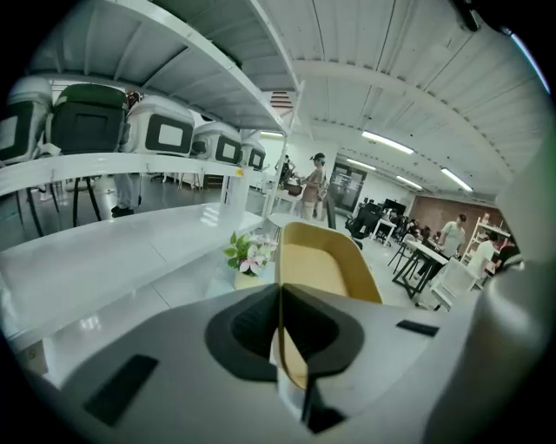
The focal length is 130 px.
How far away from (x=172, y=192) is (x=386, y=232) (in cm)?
639.8

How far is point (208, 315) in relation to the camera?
0.199 feet

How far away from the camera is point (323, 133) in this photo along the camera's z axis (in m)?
3.55

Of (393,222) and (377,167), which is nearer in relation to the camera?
(393,222)

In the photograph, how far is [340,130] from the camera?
9.743ft

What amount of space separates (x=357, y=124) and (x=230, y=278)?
12.684ft

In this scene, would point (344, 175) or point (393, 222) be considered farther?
point (344, 175)

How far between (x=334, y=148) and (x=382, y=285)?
430.4cm

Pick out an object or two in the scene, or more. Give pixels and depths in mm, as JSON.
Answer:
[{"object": "container", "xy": [323, 259], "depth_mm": 167}]

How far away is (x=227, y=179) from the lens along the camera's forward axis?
1371mm

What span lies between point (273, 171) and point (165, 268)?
4.75 m

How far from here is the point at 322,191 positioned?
2358mm

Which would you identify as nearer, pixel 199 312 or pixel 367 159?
pixel 199 312

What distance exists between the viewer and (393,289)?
153.1 centimetres

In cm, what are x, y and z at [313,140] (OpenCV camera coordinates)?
(122.5, -285.8, 412.8)

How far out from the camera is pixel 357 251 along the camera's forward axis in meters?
0.15

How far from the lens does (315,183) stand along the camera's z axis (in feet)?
7.57

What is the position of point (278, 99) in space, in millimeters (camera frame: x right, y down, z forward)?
(0, -3479, 2949)
